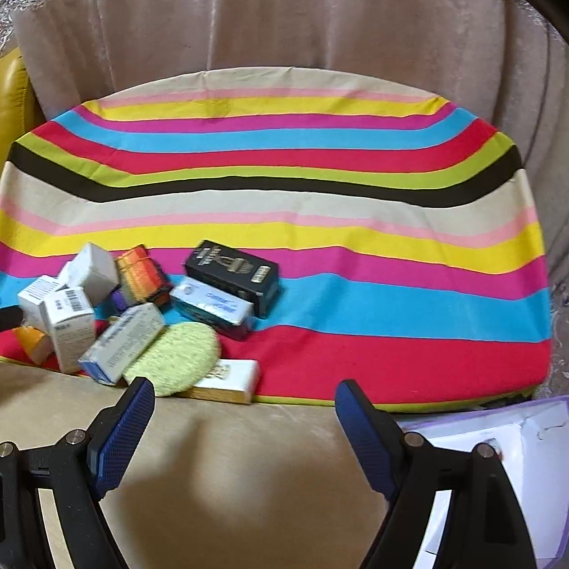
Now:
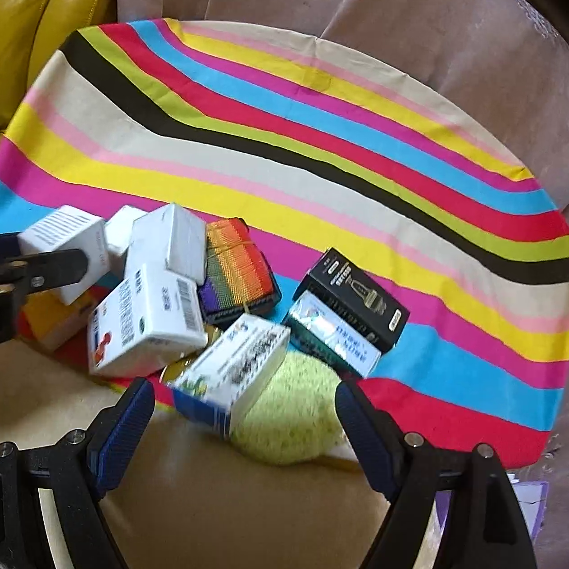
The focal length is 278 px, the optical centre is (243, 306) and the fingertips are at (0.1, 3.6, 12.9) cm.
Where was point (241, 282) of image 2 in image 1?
[139, 285]
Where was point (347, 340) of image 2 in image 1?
[216, 301]
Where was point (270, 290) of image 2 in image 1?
[162, 284]
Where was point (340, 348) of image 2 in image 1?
[211, 308]
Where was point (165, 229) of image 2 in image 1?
[80, 265]
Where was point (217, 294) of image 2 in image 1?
[125, 298]
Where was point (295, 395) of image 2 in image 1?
[172, 351]
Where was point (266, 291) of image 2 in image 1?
[158, 286]
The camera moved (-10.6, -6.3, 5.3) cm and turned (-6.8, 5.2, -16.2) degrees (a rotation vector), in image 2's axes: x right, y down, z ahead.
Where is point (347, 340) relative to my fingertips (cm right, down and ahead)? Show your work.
Same point in image 1: (216, 301)
Lens distortion: small
With the camera's turn undone = (216, 301) rotated by (6.8, -5.2, 16.2) degrees = (197, 257)
Disparity in x = 197 − 347 = -150 px
Pixels from centre = 197 − 243 = -46 px
Depth = (focal length × move right − pixels from centre × move ahead) ÷ disparity = (278 × (-10.6) − (-46) × 5.3) ÷ (-150) = (-2946.8 − (-243.8)) ÷ (-150) = -2703 ÷ (-150) = 18.0 cm
Right of the camera ≈ 7.2 cm
Down from the camera ≈ 2.4 cm
Offset = (right, down, depth) − fingertips = (7.2, 2.4, 18.0) − (0.1, 3.6, 12.9) = (7.1, -1.2, 5.1) cm
Is that point where the fingertips would close? no
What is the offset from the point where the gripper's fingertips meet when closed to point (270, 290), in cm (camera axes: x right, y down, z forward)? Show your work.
Same point in image 1: (162, 284)
Lens distortion: small
With the camera's turn undone = (162, 284) rotated by (6.8, -5.2, 16.2) degrees = (147, 223)
Disparity in x = 147 − 270 = -123 px
Pixels from centre = 147 − 243 = -96 px
Depth = (focal length × move right − pixels from centre × move ahead) ÷ disparity = (278 × (-10.6) − (-96) × 5.3) ÷ (-123) = (-2946.8 − (-508.8)) ÷ (-123) = -2438 ÷ (-123) = 19.8 cm
Right of the camera = (x − centre x) × depth ÷ focal length = (270 − 243) × 19.8 ÷ 278 = 1.9 cm
Down from the camera = (y − centre y) × depth ÷ focal length = (290 − 306) × 19.8 ÷ 278 = -1.1 cm
Offset = (right, down, depth) − fingertips = (1.9, -1.1, 19.8) − (0.1, 3.6, 12.9) = (1.8, -4.7, 6.9) cm
Is that point where the fingertips would close? no
